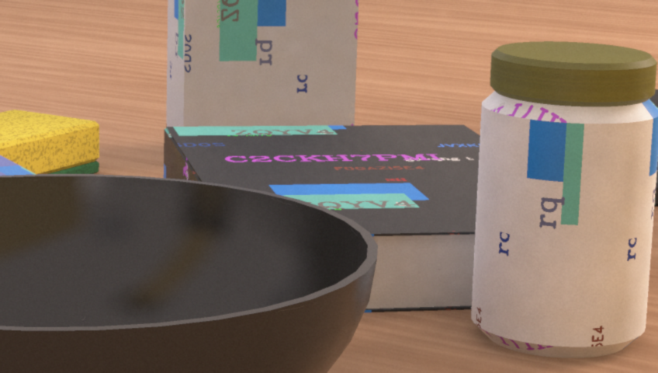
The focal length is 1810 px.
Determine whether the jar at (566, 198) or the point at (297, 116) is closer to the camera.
The jar at (566, 198).
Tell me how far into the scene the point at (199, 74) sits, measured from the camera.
92.6 cm.
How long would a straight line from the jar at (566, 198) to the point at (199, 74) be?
34.4 cm.
